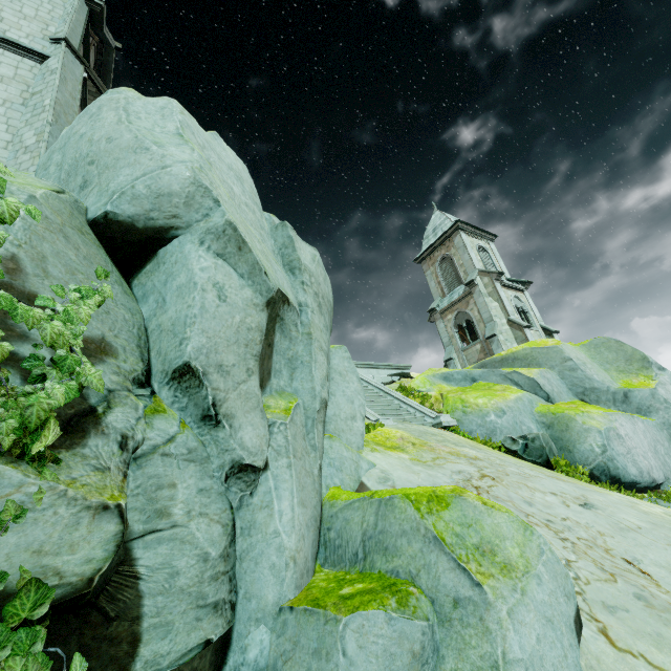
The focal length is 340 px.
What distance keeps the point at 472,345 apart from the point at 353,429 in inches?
884

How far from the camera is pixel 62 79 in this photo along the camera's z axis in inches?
426

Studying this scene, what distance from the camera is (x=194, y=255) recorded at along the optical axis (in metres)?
3.79

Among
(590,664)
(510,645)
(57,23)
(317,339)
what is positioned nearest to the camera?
(510,645)

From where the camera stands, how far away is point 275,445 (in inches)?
157

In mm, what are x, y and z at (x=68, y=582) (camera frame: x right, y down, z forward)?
(-1452, 1343, 1825)

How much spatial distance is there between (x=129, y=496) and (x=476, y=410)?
12546mm

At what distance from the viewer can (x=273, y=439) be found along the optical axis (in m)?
3.99

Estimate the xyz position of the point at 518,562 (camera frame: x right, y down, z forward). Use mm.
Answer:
(1821, 2260, 3340)

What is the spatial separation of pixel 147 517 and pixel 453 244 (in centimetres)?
3113

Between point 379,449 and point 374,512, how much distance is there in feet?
9.19

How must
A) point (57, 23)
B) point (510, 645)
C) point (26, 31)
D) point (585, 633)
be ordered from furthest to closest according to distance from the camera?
1. point (57, 23)
2. point (26, 31)
3. point (585, 633)
4. point (510, 645)

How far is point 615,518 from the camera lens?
5266 millimetres

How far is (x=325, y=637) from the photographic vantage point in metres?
2.88

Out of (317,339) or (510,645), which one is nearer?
(510,645)

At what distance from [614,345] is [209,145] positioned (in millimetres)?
18973

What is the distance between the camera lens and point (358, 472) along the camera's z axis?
5.47 m

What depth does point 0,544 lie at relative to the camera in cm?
163

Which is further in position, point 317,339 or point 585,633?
point 317,339

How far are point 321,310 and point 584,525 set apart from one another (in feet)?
17.5

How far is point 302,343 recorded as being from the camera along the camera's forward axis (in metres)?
5.31

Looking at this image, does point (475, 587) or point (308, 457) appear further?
point (308, 457)

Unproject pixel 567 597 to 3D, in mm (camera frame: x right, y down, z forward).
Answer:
(2297, 2587, 3318)
